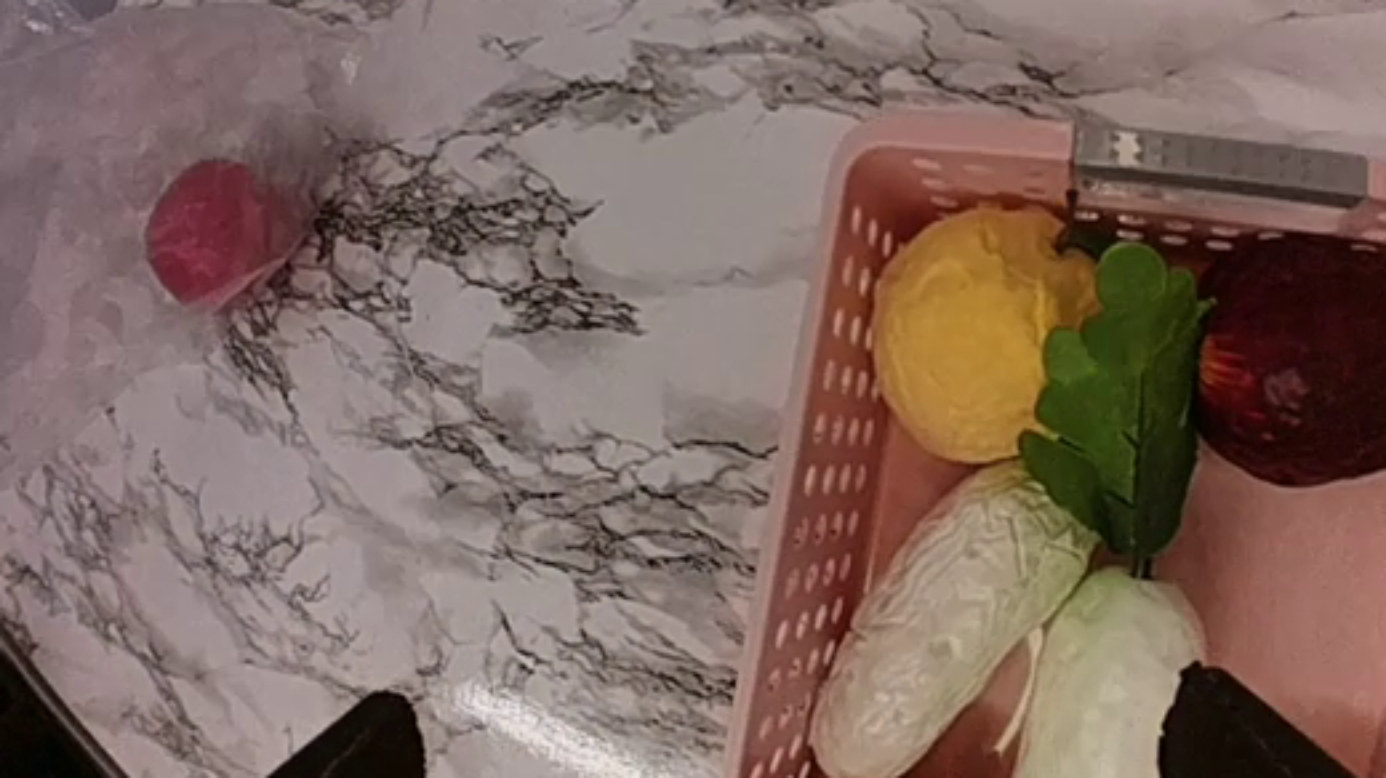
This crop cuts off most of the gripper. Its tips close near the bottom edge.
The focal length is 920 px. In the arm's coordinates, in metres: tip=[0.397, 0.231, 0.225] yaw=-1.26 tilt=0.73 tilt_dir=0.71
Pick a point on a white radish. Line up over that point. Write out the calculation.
White radish: at (987, 568)
Where the gripper would land: (973, 578)
Error right in the image: about 0.004 m
Error up in the image: about 0.003 m
Image right, in the arm's axes = (cos(yaw), sin(yaw)) = (cos(-1.26), sin(-1.26)) = (0.306, -0.952)
Image up, in the arm's axes = (-sin(yaw), cos(yaw)) = (0.952, 0.306)
Move = error right * image right + error up * image up = 0.004 * (0.306, -0.952) + 0.003 * (0.952, 0.306) = (0.004, -0.003) m
Goal = tip + move = (0.397, 0.231) + (0.004, -0.003) = (0.401, 0.228) m
Distance to move = sqrt(0.004^2 + (-0.003)^2) = 0.005 m
Lined up to begin with (within 0.02 m)? 0.005 < 0.02, so yes
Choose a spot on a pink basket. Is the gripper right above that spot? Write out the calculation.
Pink basket: at (1371, 603)
Where the gripper would land: (973, 578)
Error right in the image: about 0.131 m
Error up in the image: about -0.024 m
Image right, in the arm's axes = (cos(yaw), sin(yaw)) = (cos(-1.26), sin(-1.26)) = (0.306, -0.952)
Image up, in the arm's axes = (-sin(yaw), cos(yaw)) = (0.952, 0.306)
Move = error right * image right + error up * image up = 0.131 * (0.306, -0.952) + (-0.024) * (0.952, 0.306) = (0.017, -0.132) m
Goal = tip + move = (0.397, 0.231) + (0.017, -0.132) = (0.414, 0.099) m
Distance to move = sqrt(0.017^2 + (-0.132)^2) = 0.133 m
Lined up (within 0.02 m)? 0.133 >= 0.02, so no
